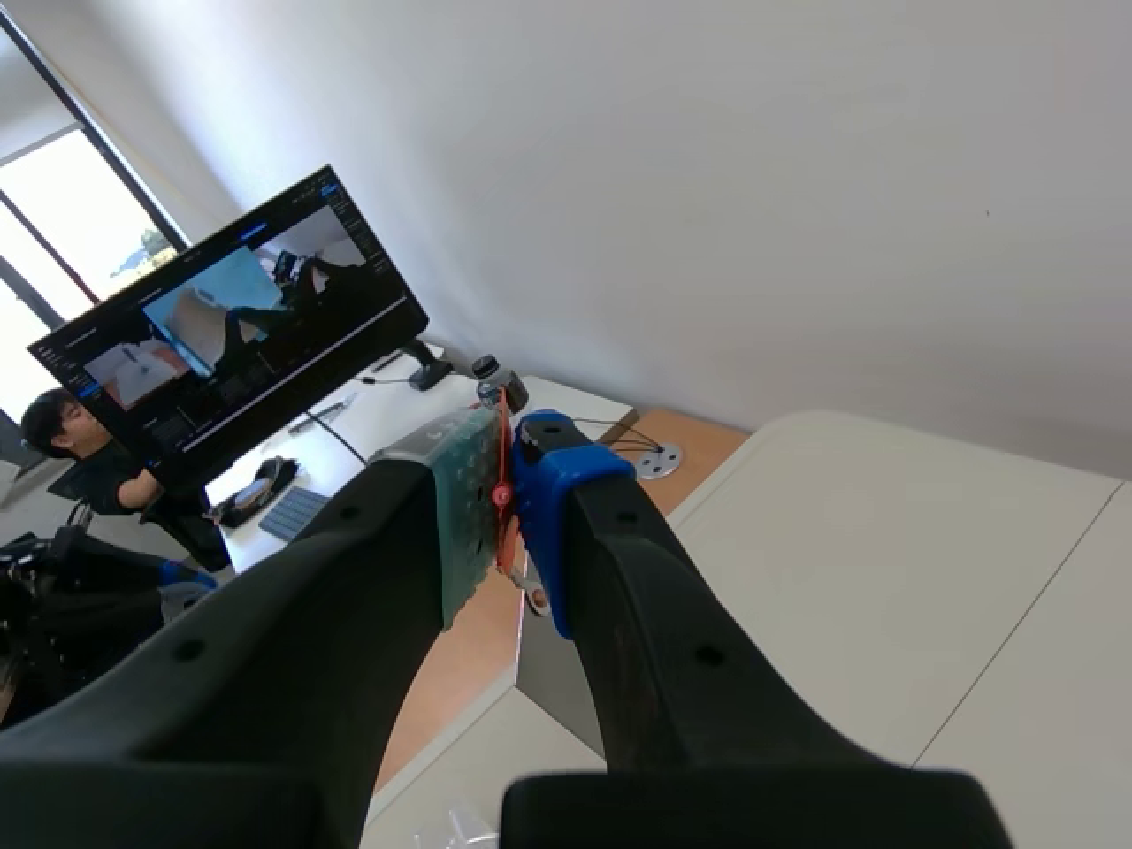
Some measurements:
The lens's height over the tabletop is 39.9 cm.
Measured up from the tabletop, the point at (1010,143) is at 16.5 cm.
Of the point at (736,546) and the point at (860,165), the point at (736,546) is lower.
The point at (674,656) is 34.5 cm above the tabletop.
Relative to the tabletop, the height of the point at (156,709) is 36.7 cm.
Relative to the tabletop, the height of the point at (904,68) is 23.1 cm.
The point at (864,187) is 13.7 cm above the tabletop.
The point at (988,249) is 7.9 cm above the tabletop.
